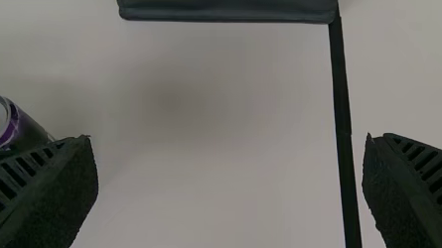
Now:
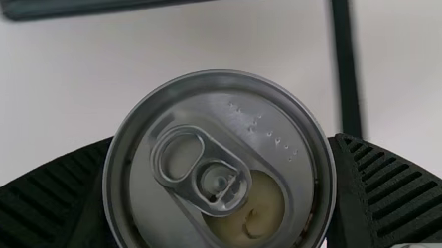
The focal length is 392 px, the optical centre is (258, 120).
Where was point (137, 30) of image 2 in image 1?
[209, 34]
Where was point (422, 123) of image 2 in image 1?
[382, 99]
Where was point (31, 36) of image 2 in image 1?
[136, 30]
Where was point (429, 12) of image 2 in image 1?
[385, 42]
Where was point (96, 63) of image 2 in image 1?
[180, 50]
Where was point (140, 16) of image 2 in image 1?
[211, 26]
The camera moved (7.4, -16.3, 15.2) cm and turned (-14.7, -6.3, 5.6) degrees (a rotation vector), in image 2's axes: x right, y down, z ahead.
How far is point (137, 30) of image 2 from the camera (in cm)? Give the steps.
Match in image 1: (209, 34)
Lens distortion: small
Without the rotation = (209, 34) rotated by (14.7, 6.3, -5.6) degrees = (236, -75)
Shift in y = -75 - 30 = -105 px
Pixels from centre = -75 - 120 = -195 px
Depth = (focal length · move down - pixels from centre · move ahead) / shift = (392 · (-16.3) - (-195) · 15.2) / (-105) = (-6389.6 - (-2964)) / (-105) = -3425.6 / (-105) = 32.6 cm
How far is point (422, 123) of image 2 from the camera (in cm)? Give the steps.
Match in image 1: (382, 99)
Lens distortion: small
Without the rotation = (382, 99) rotated by (14.7, 6.3, -5.6) degrees = (432, -25)
Shift in y = -25 - 123 = -148 px
Pixels from centre = -25 - 120 = -145 px
Depth = (focal length · move down - pixels from centre · move ahead) / shift = (392 · (-16.3) - (-145) · 15.2) / (-148) = (-6389.6 - (-2204)) / (-148) = -4185.6 / (-148) = 28.3 cm
